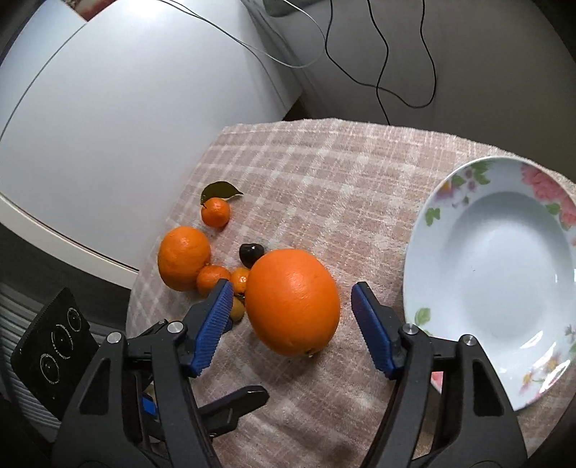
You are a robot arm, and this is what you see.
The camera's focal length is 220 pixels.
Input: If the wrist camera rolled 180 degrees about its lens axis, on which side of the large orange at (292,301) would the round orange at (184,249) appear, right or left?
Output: Right
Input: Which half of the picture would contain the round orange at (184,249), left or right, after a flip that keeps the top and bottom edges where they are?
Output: Right
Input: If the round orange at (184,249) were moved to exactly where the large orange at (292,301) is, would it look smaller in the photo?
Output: No
